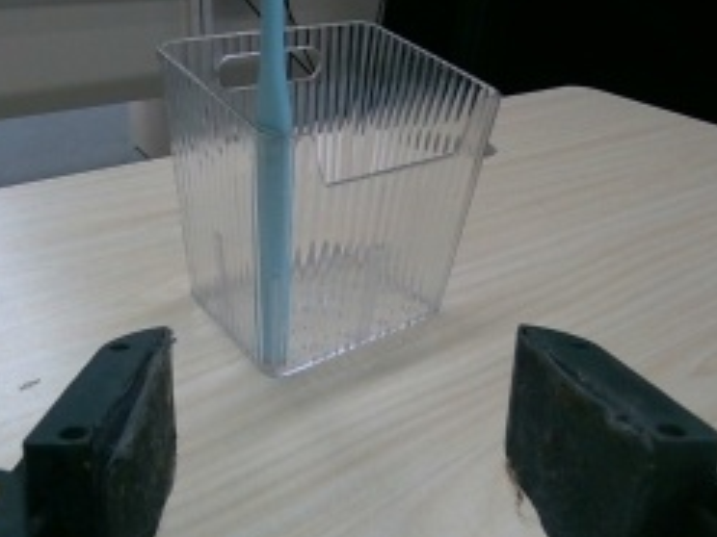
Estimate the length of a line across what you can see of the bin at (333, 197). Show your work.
Real size ≈ 14.6 cm
Edges: (323, 28), (363, 346)
Size in the image = √((363 - 323)² + (346 - 28)²) = 321 px
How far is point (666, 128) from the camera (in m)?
0.558
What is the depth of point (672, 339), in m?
0.297
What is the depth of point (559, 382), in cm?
8.6
